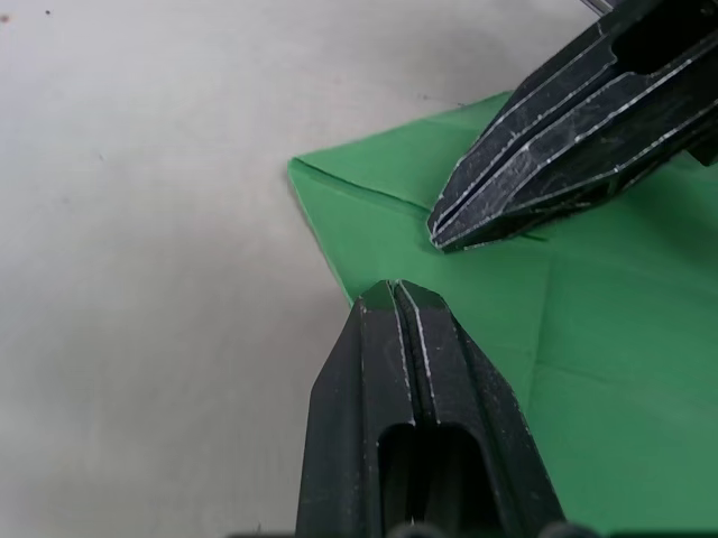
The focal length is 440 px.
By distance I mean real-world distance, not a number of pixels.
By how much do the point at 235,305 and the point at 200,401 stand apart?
21 millimetres

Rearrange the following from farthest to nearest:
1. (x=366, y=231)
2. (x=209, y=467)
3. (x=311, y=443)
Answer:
(x=366, y=231) → (x=209, y=467) → (x=311, y=443)

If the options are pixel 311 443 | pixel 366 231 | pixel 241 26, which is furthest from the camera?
pixel 241 26

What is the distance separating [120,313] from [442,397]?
0.237 ft

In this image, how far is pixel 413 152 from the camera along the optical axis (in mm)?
117

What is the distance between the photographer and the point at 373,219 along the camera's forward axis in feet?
0.358

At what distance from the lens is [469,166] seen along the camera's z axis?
9.8cm

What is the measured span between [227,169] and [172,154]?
0.050ft

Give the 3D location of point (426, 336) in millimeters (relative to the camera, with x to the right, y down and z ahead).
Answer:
(10, 11, 69)

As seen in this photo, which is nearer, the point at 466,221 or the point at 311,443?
the point at 311,443

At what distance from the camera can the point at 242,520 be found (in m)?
0.080

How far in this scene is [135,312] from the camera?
9.5 centimetres

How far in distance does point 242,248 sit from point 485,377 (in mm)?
63

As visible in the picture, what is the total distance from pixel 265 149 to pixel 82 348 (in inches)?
2.49

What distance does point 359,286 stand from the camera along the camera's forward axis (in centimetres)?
10.2

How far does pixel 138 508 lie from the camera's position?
0.259 feet

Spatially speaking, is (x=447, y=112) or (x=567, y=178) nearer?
(x=567, y=178)

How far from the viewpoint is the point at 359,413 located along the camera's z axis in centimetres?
6.0

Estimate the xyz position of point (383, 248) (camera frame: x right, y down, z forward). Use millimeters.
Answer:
(6, -5, 106)

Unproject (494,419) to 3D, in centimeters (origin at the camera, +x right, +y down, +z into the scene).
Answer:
(1.9, 2.1, 6.0)

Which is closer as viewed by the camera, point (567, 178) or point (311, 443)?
point (311, 443)

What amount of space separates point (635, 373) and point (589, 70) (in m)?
0.065

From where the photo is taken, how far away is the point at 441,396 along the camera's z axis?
0.061 m
